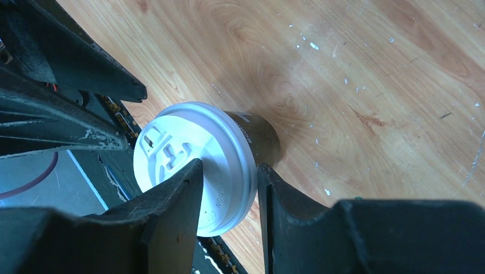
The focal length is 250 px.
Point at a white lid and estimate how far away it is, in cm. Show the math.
Location: (193, 131)
Edge pixels: (148, 124), (250, 205)
Size in the image = √((250 - 148)² + (205 - 124)²) = 130 px
Physical size ≈ 8.1 cm
Distance = focal length × physical size / size in the image = 250 × 8.1 / 130 = 15.6 cm
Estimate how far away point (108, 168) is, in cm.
35.6
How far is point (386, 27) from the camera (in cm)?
17.4
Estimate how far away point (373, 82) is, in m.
0.185
